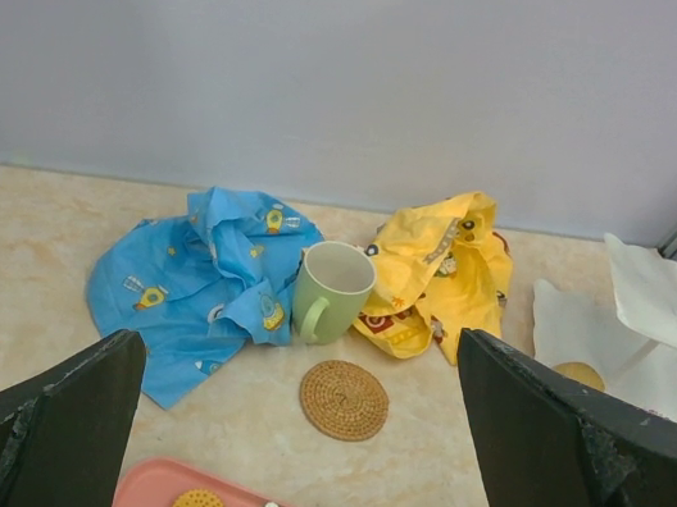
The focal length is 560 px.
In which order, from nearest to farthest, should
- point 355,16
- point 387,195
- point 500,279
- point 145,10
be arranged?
point 145,10 → point 355,16 → point 500,279 → point 387,195

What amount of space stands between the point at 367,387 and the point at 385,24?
444 mm

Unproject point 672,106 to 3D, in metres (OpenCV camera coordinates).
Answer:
(0.497, -0.219, 0.866)

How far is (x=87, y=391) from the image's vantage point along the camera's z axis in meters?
0.11

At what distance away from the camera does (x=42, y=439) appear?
0.09 m

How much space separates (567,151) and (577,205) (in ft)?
0.41

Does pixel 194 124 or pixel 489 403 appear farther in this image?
pixel 194 124

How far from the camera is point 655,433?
0.08 m

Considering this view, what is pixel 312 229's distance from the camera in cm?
76.7

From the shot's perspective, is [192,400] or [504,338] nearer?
[192,400]

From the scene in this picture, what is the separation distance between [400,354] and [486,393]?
52.8 cm

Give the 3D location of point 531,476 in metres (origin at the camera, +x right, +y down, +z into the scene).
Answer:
(0.036, 0.041, 0.104)

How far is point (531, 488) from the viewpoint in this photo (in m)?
0.10

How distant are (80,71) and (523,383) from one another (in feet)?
2.35

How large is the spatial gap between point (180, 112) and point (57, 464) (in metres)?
0.70

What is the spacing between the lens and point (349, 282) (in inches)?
24.92

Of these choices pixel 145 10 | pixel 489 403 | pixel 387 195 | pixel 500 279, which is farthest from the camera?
pixel 387 195

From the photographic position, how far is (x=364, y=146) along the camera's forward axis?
32.39 inches

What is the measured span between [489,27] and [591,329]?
0.43 meters

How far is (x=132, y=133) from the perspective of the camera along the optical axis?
0.74 meters

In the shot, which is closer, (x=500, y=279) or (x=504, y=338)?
(x=504, y=338)

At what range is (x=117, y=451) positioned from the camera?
0.406 ft

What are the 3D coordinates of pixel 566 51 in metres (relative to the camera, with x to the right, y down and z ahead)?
(0.304, -0.271, 0.772)
